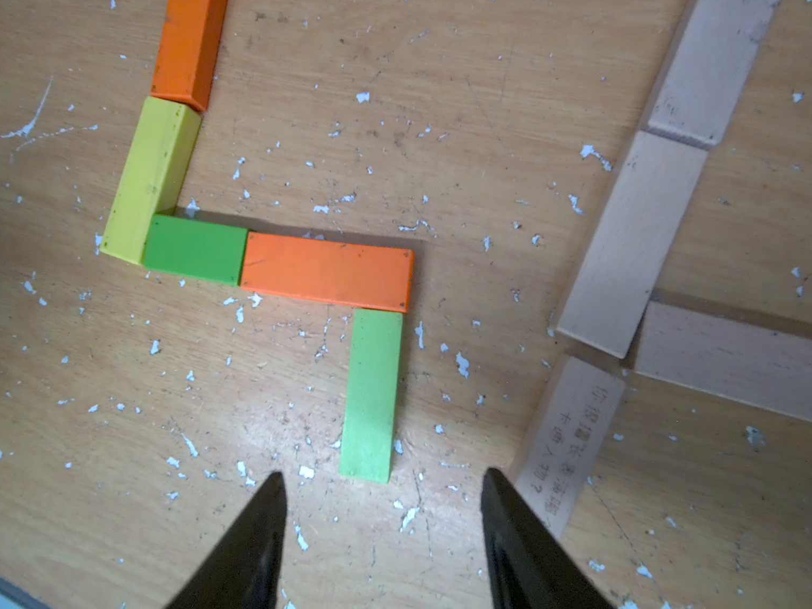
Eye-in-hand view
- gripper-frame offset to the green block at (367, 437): 0.005 m to the left, 0.049 m down and 0.061 m forward
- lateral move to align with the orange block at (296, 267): 0.042 m to the left
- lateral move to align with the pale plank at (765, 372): 0.153 m to the right
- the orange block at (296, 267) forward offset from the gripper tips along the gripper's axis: 0.106 m
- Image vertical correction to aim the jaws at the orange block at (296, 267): Up
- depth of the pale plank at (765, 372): 0.141 m
